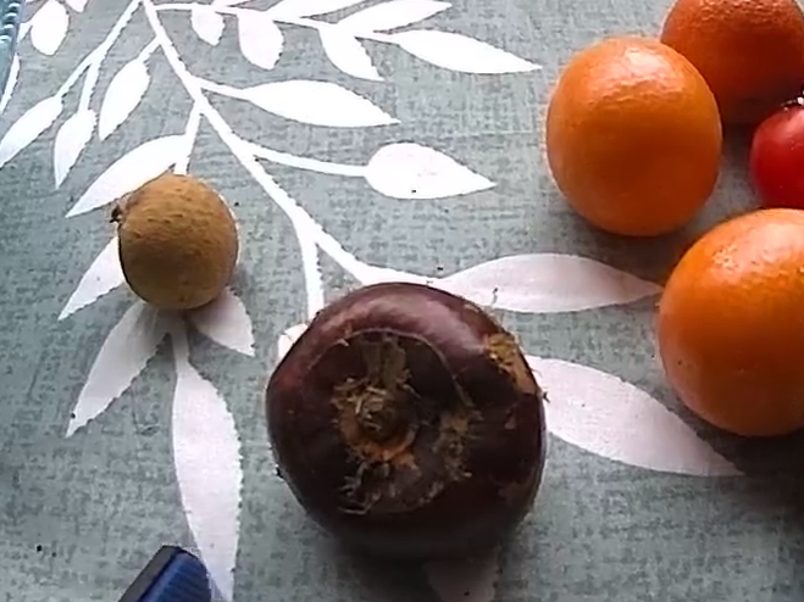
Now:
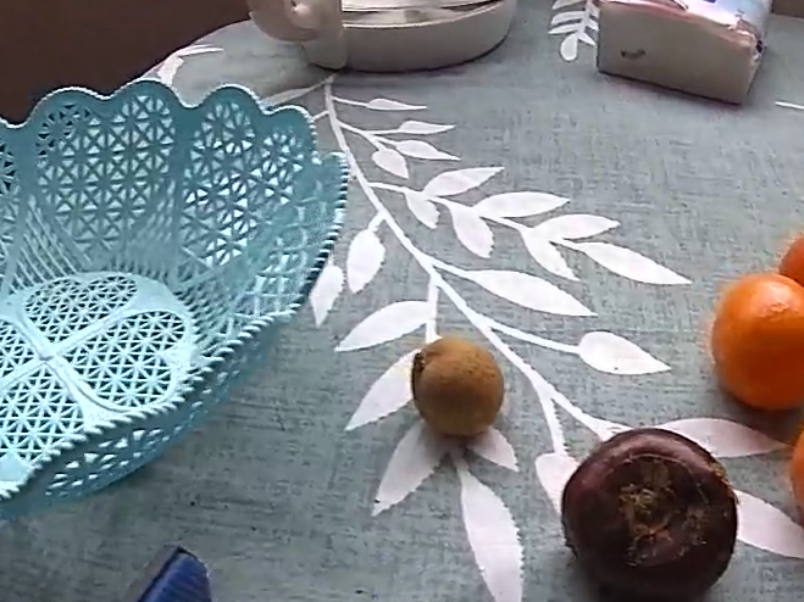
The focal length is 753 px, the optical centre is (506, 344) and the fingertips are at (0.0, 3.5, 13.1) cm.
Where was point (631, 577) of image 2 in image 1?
[362, 528]
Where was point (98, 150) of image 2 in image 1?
out of view
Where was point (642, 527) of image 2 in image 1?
[370, 448]
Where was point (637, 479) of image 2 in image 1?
[359, 371]
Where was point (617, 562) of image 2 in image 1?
[335, 506]
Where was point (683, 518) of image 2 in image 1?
[435, 433]
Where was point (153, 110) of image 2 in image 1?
out of view
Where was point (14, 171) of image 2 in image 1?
out of view
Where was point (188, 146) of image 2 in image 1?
out of view
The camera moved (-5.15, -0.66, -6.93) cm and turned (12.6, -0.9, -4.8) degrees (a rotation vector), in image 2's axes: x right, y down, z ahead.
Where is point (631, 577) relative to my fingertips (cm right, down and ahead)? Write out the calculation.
Same point in image 1: (362, 528)
Lens distortion: small
With the camera's turn undone = (362, 528) rotated by (-12.6, 0.9, 4.8) degrees = (340, 702)
Disparity in x = 340 - 631 = -291 px
Pixels from centre = 340 - 506 = -166 px
Depth = (focal length · move right - pixels from centre · move ahead) / disparity = (753 · (-5.15) - (-166) · (-6.93)) / (-291) = (-3877.95 - 1150.38) / (-291) = -5028.33 / (-291) = 17.3 cm
Right of the camera ≈ 3.0 cm
Down from the camera ≈ 5.6 cm
Offset = (right, down, depth) - fingertips = (3.0, 5.6, 17.3) - (0.0, 3.5, 13.1) = (3.0, 2.1, 4.2) cm
Would the fingertips close on that exact spot? no
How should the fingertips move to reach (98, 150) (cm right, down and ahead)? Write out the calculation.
Same point in image 1: out of view, so can't triangulate
Depth ≈ 26.4 cm
Right of the camera ≈ -16.5 cm
Down from the camera ≈ -7.8 cm
Offset = (right, down, depth) - fingertips = (-16.5, -7.8, 26.4) - (0.0, 3.5, 13.1) = (-16.5, -11.3, 13.3) cm
Would the fingertips close on that exact spot? no
